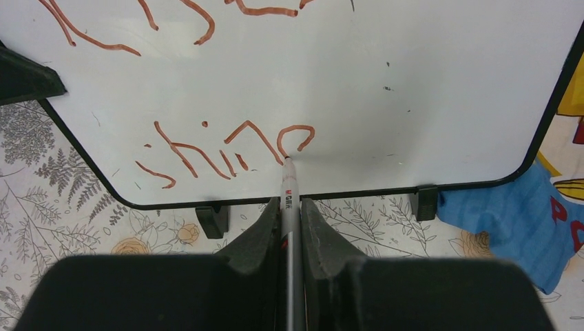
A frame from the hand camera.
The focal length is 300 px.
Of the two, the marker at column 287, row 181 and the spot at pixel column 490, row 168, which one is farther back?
the spot at pixel column 490, row 168
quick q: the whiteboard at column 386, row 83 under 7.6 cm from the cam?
no
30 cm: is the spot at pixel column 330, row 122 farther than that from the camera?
no
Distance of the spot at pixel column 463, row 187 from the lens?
20.2 cm
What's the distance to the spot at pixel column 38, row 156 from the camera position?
28.8 cm
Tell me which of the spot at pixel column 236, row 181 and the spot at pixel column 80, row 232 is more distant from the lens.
the spot at pixel column 80, row 232
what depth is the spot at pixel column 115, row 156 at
21.4 cm
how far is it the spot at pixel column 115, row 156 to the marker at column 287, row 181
13.6 cm
